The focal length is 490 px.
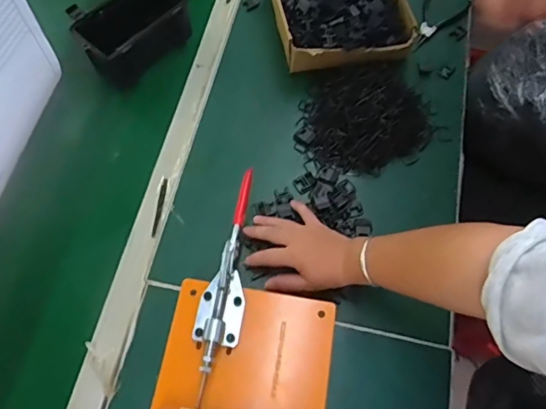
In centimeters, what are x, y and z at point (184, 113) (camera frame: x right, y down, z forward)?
(-13.7, -14.1, 75.6)

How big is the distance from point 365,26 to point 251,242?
0.37 metres

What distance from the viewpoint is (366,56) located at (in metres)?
0.73

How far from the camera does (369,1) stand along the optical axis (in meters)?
0.75

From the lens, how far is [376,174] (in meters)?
0.72

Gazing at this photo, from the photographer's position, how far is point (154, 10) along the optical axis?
2.481ft

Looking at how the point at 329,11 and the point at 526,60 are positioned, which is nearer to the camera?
the point at 526,60

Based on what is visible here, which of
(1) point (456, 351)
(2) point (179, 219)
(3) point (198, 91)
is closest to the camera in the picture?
(1) point (456, 351)

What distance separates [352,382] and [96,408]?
0.32m

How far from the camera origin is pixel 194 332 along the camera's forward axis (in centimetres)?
54.4

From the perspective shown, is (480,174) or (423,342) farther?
(480,174)

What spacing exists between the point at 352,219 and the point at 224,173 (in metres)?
0.19

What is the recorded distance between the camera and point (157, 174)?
2.377 ft

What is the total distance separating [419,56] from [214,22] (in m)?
0.35

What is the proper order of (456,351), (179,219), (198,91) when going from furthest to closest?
(198,91), (179,219), (456,351)

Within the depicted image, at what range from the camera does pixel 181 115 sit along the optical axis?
29.76 inches

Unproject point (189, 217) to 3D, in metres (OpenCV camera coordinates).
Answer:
(-0.117, 0.017, 0.692)

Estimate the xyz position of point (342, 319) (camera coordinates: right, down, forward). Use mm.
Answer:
(91, 150, 650)

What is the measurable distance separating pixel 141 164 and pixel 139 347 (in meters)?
0.27

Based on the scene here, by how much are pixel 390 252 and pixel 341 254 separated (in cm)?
9.2

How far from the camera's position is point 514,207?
2.724ft

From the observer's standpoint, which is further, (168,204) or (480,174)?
(480,174)

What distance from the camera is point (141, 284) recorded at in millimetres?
655
